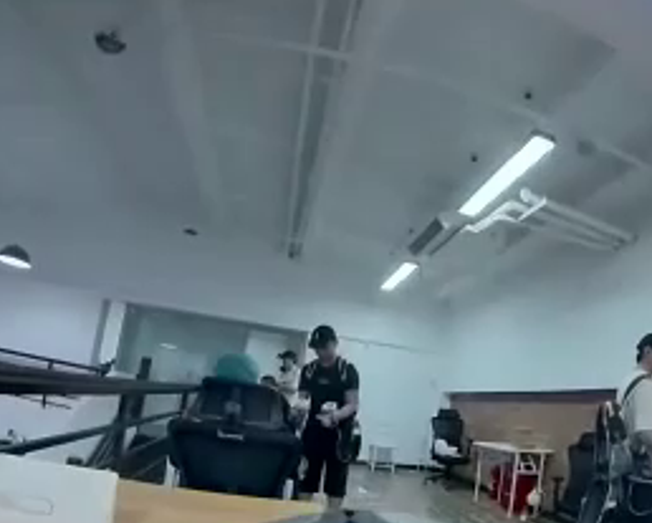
How far away does the surface at (587,24) sit from the point where this was shot? Answer in a sentence.
The camera is 91 centimetres from the surface at (587,24).

Give me the range from the camera to the surface at (327,59). Tell me briefly.
About 273 centimetres from the camera.

How far away from the viewer does the surface at (74,329) sit? Answer in a sentence.
I'd say 492 centimetres.

Give the depth of the surface at (600,248) relative to the camera. Tell me briefly.
About 324 centimetres.

